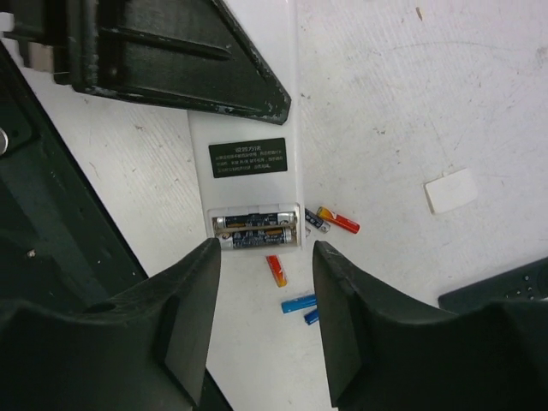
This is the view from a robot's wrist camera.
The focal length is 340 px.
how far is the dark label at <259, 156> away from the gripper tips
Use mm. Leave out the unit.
44

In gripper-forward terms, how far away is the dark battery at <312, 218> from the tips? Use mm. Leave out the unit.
115

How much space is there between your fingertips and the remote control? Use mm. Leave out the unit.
330

